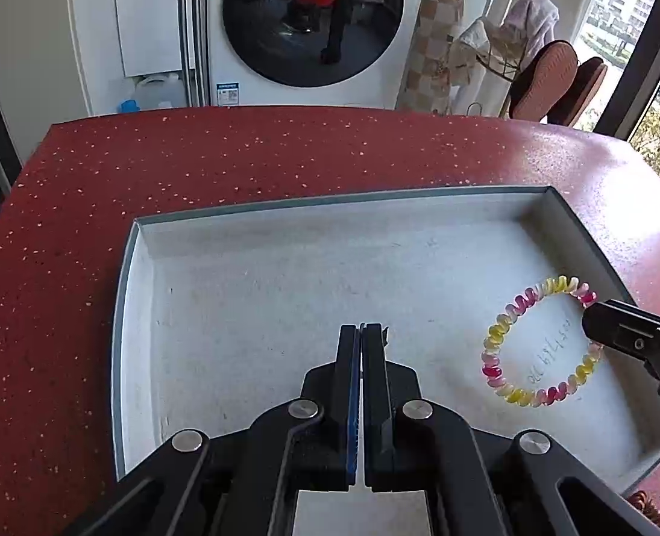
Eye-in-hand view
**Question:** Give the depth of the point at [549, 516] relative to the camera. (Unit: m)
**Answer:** Roughly 0.045 meters

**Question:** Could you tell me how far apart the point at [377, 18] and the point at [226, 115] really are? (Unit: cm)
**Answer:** Roughly 82.3 centimeters

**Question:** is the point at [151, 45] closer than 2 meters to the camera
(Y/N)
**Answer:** Y

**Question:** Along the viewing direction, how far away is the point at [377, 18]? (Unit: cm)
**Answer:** Roughly 88.0 centimeters

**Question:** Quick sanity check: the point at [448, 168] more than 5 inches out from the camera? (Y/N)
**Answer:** Y

